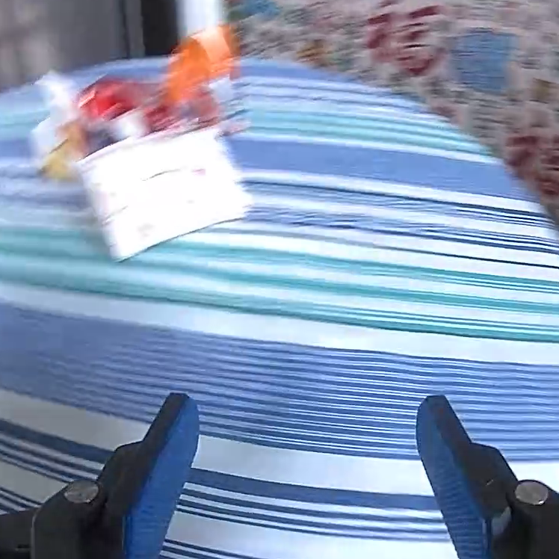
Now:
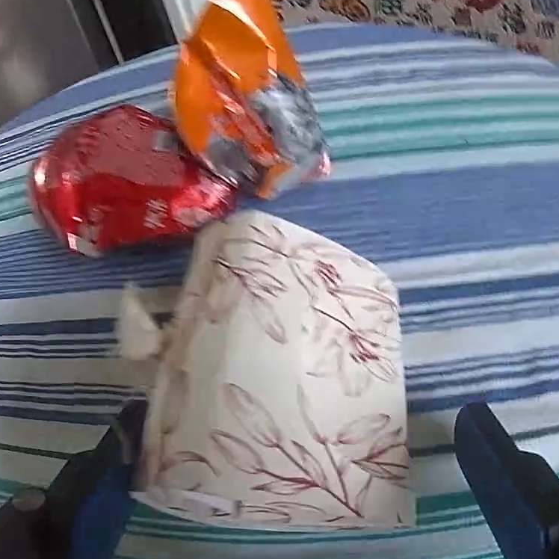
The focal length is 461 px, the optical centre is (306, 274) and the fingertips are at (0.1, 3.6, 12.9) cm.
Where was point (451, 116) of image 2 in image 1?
[329, 121]
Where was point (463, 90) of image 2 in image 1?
[344, 110]
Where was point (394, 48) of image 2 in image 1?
[316, 84]
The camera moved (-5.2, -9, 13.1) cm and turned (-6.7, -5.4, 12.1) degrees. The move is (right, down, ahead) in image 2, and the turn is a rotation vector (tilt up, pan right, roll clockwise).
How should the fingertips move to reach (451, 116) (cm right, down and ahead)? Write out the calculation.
In image 1: (329, 121)
Lens distortion: too large to triangulate
Depth ≈ 20.3 cm
Right of the camera ≈ 7.0 cm
Down from the camera ≈ -7.6 cm
Offset = (right, down, depth) - fingertips = (7.0, -7.6, 20.3) - (0.1, 3.6, 12.9) = (6.9, -11.2, 7.4) cm
Would the fingertips close on that exact spot? no
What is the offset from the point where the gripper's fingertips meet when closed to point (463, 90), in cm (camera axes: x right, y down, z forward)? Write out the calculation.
In image 1: (344, 110)
Lens distortion: too large to triangulate
Depth ≈ 21.8 cm
Right of the camera ≈ 8.3 cm
Down from the camera ≈ -9.7 cm
Offset = (right, down, depth) - fingertips = (8.3, -9.7, 21.8) - (0.1, 3.6, 12.9) = (8.2, -13.3, 8.9) cm
Would the fingertips close on that exact spot? no
